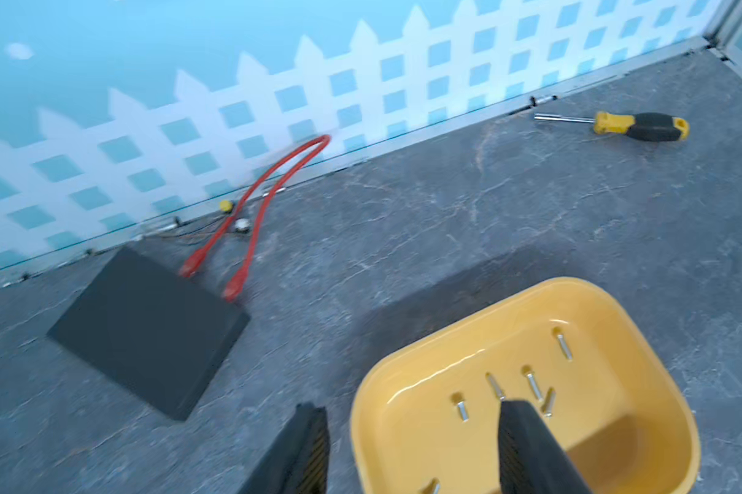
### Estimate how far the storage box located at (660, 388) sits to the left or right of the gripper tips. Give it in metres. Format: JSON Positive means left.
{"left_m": -0.204}

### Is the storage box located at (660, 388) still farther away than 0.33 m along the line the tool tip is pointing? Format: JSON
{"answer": false}

